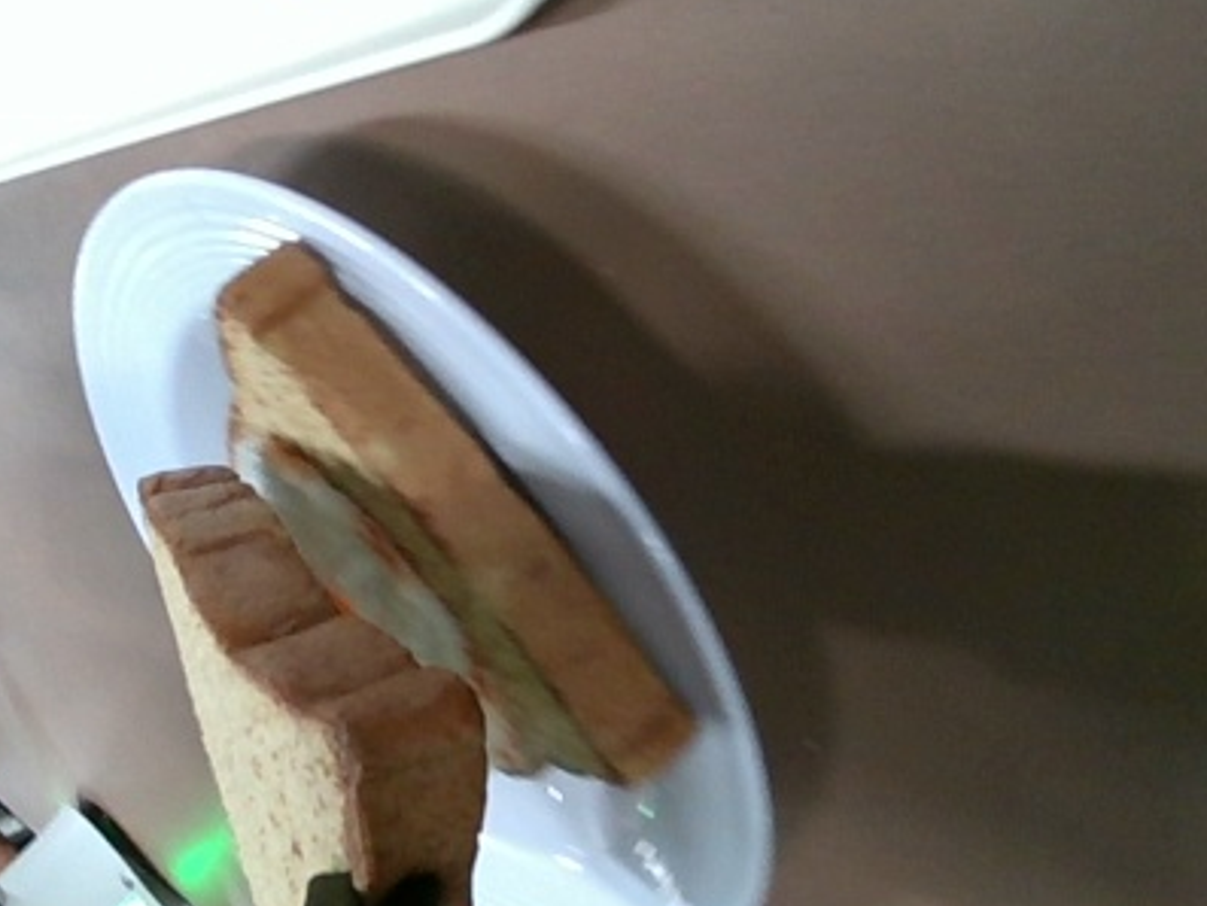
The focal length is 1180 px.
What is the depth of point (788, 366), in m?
0.195
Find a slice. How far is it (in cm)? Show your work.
Pixel: (579, 700)
Edge pixels: (226, 286), (636, 779)
Size in pixels = sqrt((636 - 226)^2 + (779 - 286)^2) = 641 px
Real size: about 11.2 cm
Depth = focal length * real size / size in pixels = 1180 * 11.2 / 641 = 20.6 cm
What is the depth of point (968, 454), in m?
0.180
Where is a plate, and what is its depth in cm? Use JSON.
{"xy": [646, 880], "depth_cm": 25.9}
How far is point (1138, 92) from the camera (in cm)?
13.6
